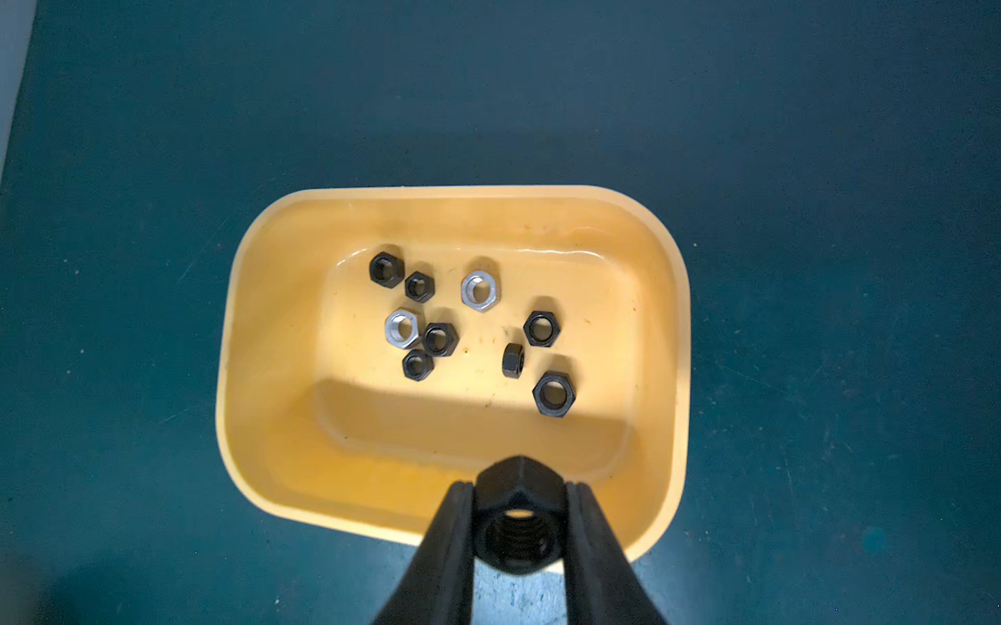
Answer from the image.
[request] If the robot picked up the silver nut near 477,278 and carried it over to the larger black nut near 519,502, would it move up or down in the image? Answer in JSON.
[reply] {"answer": "down"}
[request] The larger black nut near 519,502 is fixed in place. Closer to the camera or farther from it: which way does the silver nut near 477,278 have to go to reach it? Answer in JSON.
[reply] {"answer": "closer"}
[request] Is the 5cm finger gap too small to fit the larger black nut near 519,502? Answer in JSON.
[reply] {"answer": false}
